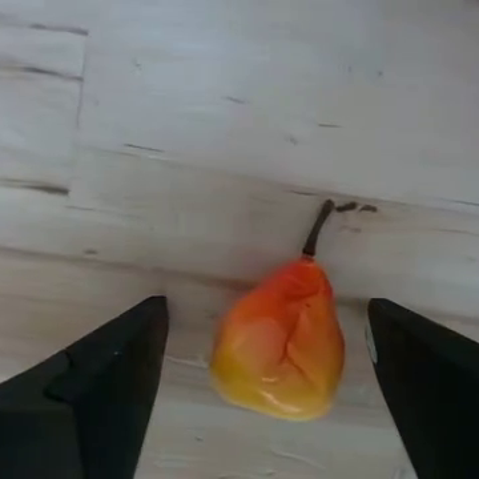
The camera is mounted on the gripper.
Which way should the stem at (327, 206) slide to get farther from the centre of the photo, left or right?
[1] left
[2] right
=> [2] right
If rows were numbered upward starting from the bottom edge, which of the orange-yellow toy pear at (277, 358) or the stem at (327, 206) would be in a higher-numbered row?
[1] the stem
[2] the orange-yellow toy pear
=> [1] the stem
